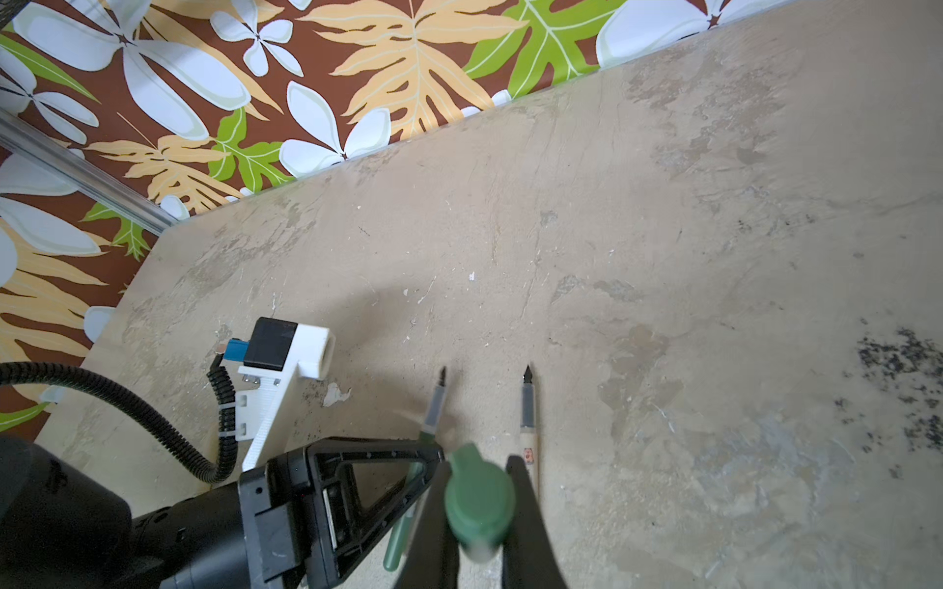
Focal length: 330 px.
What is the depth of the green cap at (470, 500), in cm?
6.6
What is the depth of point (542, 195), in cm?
31.7
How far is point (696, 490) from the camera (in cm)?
18.0
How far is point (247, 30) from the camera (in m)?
0.396
